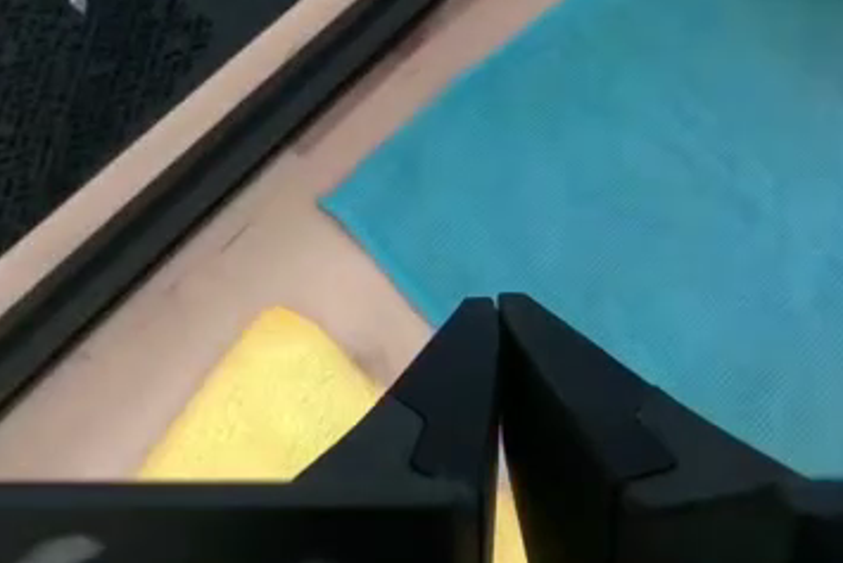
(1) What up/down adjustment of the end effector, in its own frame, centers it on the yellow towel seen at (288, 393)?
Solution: Down: 4.1 inches.
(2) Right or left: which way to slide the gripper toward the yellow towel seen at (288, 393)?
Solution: Left.
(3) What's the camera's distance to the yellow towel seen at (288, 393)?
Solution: ~10.7 inches.
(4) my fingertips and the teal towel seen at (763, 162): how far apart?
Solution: ~10.0 inches.
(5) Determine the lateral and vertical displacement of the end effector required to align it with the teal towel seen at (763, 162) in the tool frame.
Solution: Right: 5.3 inches / down: 1.6 inches.
